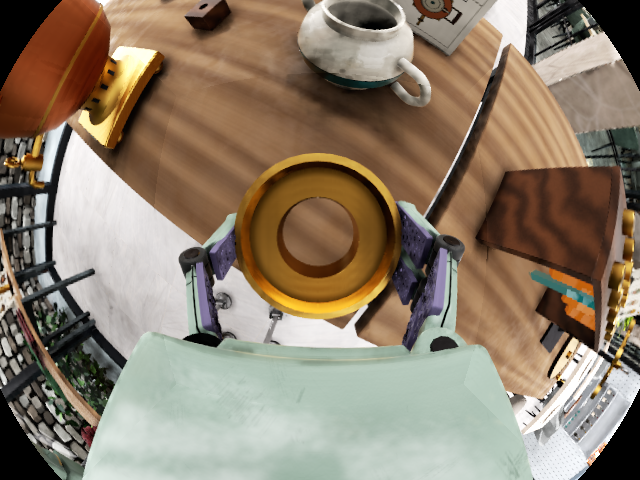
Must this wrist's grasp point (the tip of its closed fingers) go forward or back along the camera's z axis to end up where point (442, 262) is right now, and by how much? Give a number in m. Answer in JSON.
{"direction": "back", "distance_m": 0.059}

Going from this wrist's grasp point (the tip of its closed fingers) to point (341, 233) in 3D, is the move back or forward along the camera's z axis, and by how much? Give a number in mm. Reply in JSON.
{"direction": "forward", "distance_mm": 86}

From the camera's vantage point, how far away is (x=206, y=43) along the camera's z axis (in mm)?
169

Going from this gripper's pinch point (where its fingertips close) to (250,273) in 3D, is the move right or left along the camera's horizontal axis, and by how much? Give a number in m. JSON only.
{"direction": "left", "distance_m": 0.040}

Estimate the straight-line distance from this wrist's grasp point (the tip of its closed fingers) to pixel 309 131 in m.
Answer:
0.127

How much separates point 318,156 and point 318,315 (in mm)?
93

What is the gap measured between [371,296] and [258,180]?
94mm

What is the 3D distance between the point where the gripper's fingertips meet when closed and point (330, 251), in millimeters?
92

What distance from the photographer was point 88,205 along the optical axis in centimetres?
91.6

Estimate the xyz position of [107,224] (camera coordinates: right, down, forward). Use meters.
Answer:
(-1.478, -0.108, 0.946)

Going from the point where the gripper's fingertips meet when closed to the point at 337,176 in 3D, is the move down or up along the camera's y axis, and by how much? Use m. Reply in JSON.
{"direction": "up", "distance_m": 0.034}

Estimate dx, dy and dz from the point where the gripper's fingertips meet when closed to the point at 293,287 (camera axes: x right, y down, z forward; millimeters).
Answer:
(-16, 33, 2)

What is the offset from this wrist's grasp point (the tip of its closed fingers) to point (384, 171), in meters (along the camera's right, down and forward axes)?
(0.068, -0.068, 0.075)

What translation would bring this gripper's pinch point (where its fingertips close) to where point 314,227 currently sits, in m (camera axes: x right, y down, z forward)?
(-0.004, -0.010, 0.085)

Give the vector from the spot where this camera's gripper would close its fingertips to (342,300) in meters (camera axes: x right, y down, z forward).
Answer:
(0.016, 0.042, 0.002)

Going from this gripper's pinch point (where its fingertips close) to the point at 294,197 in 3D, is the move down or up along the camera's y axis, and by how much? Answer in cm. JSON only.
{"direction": "up", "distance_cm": 2.2}

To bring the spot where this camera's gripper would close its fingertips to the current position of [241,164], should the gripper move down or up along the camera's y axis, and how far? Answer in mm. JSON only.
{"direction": "up", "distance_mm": 76}

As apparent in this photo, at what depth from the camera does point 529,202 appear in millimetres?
147

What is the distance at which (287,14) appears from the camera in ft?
0.536

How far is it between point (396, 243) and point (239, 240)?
91 millimetres
